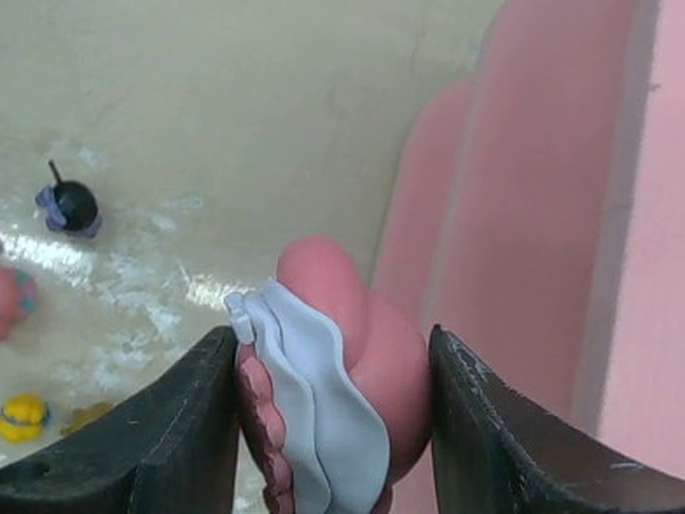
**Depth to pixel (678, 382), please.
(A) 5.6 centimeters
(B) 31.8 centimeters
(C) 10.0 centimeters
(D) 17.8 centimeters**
(D) 17.8 centimeters

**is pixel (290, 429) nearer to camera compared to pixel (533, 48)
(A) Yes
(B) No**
(A) Yes

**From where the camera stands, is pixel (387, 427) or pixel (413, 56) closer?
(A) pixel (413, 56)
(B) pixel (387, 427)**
(B) pixel (387, 427)

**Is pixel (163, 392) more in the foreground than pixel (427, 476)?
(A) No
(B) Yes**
(B) Yes

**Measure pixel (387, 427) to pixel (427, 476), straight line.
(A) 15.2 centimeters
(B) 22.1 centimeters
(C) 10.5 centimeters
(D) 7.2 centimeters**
(B) 22.1 centimeters

